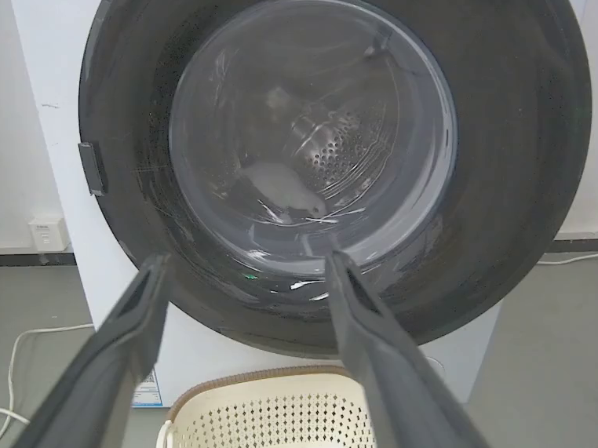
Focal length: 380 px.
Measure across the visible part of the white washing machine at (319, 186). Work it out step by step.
Real size: about 56.6 cm
Endpoints: (58, 186), (576, 186)
Apparent size = 576 - 58 = 518 px
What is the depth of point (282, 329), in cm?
52.1
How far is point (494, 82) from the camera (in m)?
0.37
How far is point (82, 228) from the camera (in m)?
0.51
